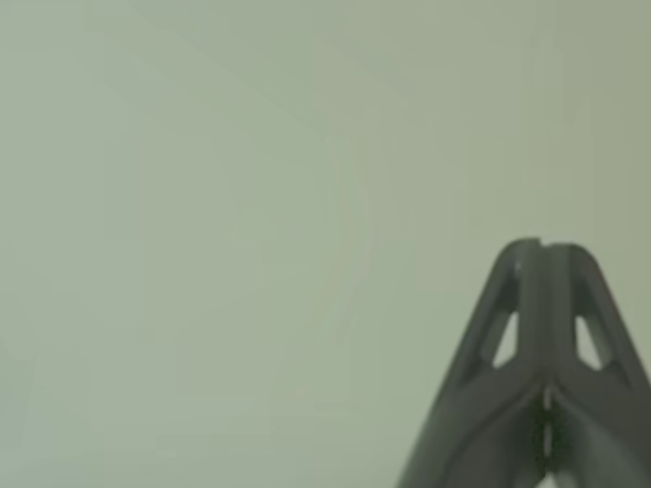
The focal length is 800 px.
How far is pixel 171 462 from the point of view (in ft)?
3.732

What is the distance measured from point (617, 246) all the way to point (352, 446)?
1.478 ft

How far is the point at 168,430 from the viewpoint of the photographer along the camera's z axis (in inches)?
43.31

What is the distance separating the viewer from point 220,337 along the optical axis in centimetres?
100.0

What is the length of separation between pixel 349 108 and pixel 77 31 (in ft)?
0.837

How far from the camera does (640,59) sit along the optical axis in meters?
0.729

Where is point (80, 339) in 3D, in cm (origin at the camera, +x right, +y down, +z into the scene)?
(-27.4, 10.9, 102.4)

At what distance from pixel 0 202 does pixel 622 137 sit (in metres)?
0.648

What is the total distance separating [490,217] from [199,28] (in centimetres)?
34.7

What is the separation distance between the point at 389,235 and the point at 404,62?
20.2 centimetres

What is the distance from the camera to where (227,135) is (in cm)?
84.1

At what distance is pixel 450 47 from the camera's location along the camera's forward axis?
29.62 inches

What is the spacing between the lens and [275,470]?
1.127 meters

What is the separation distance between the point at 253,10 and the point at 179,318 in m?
0.387

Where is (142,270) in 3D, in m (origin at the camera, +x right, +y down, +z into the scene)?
(-0.194, 0.028, 0.954)

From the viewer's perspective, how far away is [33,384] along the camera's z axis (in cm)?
107.7

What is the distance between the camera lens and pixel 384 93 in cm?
79.1

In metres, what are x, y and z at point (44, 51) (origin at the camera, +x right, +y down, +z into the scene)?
(-0.255, -0.182, 0.816)
